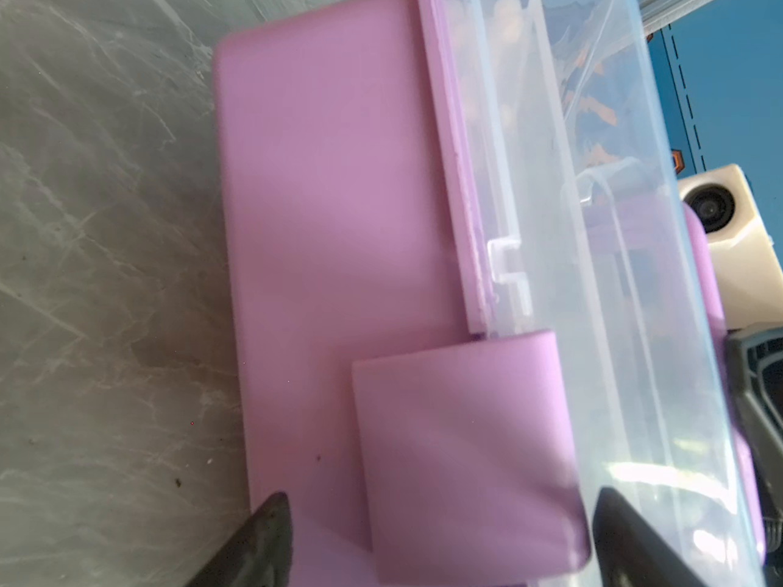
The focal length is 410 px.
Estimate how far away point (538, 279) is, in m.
0.105
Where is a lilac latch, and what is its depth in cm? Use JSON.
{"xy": [462, 460], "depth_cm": 9.0}
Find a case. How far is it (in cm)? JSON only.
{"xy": [329, 207], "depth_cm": 10.8}
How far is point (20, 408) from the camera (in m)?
0.133
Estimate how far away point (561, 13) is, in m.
0.115
